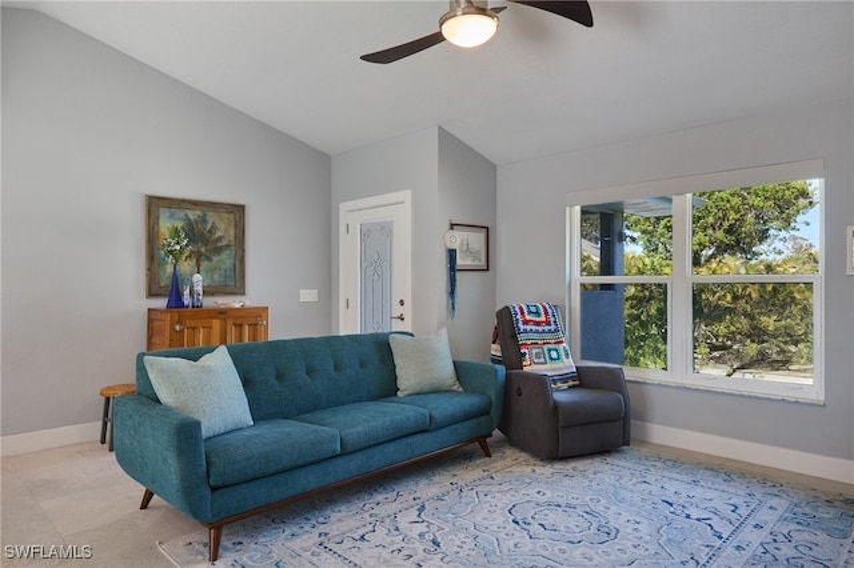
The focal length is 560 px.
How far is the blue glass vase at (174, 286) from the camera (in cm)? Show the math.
Opposite edges: (175, 264), (175, 308)
Real size ≈ 36.2 cm
Size in the image = 308 - 264 = 44 px
Distance = focal length × real size / size in the image = 560 × 36.2 / 44 = 460.7 cm
